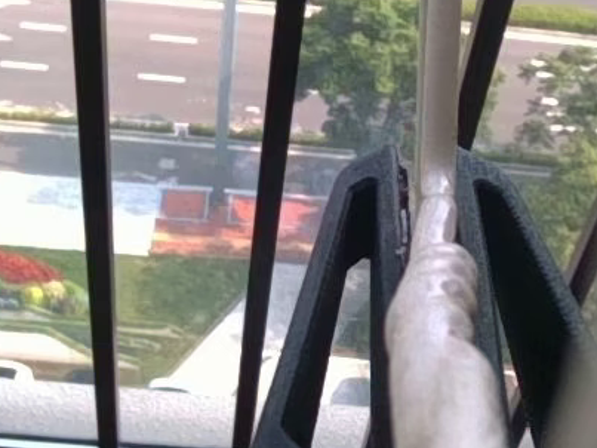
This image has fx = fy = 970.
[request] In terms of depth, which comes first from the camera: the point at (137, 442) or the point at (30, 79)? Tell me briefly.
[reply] The point at (30, 79), by the look of it.
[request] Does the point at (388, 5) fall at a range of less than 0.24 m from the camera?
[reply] no
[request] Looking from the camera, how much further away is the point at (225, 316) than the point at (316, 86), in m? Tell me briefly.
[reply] The point at (225, 316) is farther by 0.150 m.
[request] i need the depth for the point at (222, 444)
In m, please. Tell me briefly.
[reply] It's 0.839 m away.
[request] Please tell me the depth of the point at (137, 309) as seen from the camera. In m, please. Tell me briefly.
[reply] Close to 0.706 m.
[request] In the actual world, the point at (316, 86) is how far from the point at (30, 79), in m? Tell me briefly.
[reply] Somewhere around 0.167 m.
